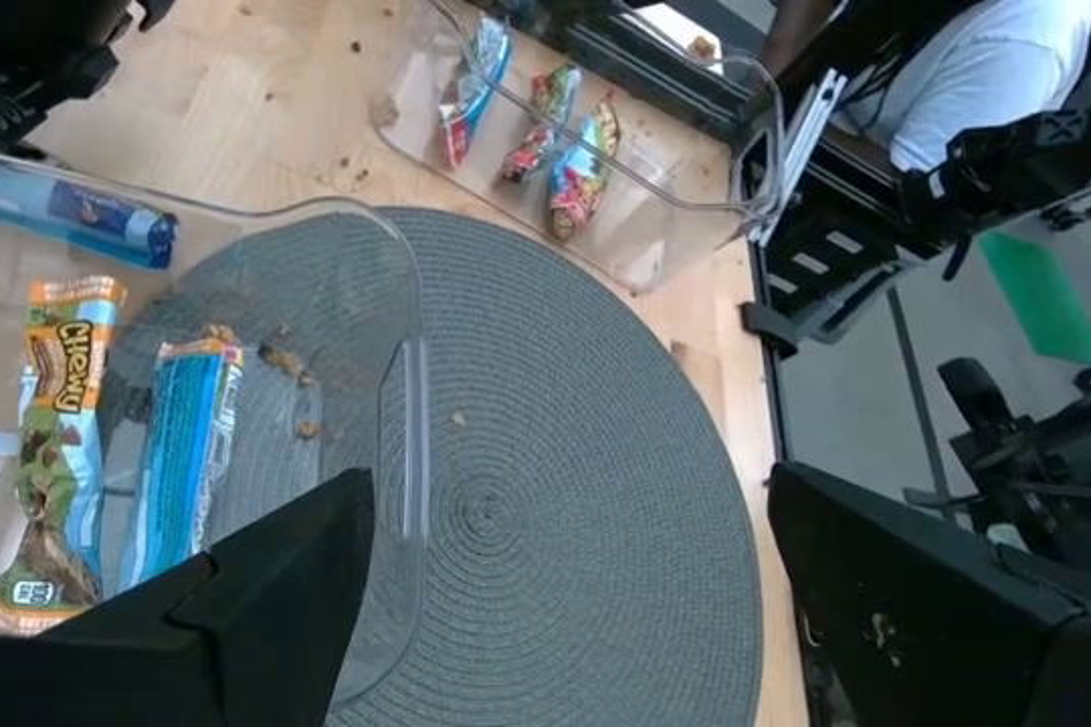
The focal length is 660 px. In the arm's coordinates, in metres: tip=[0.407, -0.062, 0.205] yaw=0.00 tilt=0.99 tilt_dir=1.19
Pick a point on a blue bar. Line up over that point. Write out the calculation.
Blue bar: at (180, 495)
Where the gripper would land: (285, 649)
Offset right in the picture ≈ -0.054 m
Offset up in the picture ≈ 0.048 m
Picture right, in the arm's axes = (cos(yaw), sin(yaw)) = (cos(0.00), sin(0.00)) = (1.000, 0.000)
Picture up, in the arm's axes = (-sin(yaw), cos(yaw)) = (0.000, 1.000)
Move = offset right * picture right + offset up * picture up = -0.054 * (1.000, 0.000) + 0.048 * (0.000, 1.000) = (-0.054, 0.048) m
New position = tip + move = (0.407, -0.062) + (-0.054, 0.048) = (0.353, -0.014) m
Length of the move = sqrt((-0.054)^2 + 0.048^2) = 0.072 m
Lined up to begin with (within 0.02 m)? 0.072 >= 0.02, so no
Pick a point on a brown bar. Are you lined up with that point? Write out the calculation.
Brown bar: at (59, 455)
Where the gripper would land: (285, 649)
Offset right in the picture ≈ -0.095 m
Offset up in the picture ≈ 0.051 m
Picture right, in the arm's axes = (cos(yaw), sin(yaw)) = (cos(0.00), sin(0.00)) = (1.000, 0.000)
Picture up, in the arm's axes = (-sin(yaw), cos(yaw)) = (0.000, 1.000)
Move = offset right * picture right + offset up * picture up = -0.095 * (1.000, 0.000) + 0.051 * (0.000, 1.000) = (-0.095, 0.051) m
New position = tip + move = (0.407, -0.062) + (-0.095, 0.051) = (0.312, -0.011) m
Length of the move = sqrt((-0.095)^2 + 0.051^2) = 0.108 m
Lined up (within 0.02 m)? 0.108 >= 0.02, so no
